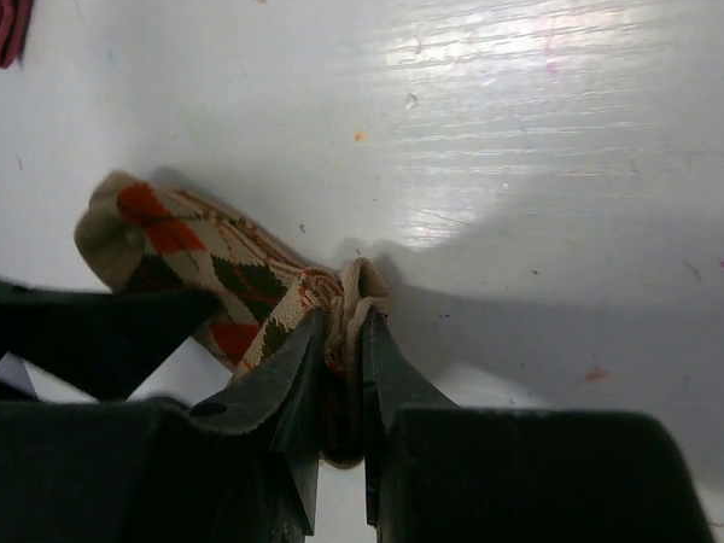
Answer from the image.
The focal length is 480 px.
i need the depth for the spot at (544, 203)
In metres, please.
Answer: Roughly 0.114 metres.
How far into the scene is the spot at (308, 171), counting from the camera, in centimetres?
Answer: Roughly 15.9 centimetres.
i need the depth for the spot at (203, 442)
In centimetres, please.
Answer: Roughly 4.3 centimetres.
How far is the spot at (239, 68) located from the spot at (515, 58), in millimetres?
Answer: Roughly 98 millimetres.
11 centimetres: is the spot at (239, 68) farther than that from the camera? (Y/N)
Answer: Y.
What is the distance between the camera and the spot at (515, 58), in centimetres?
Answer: Roughly 10.7 centimetres.
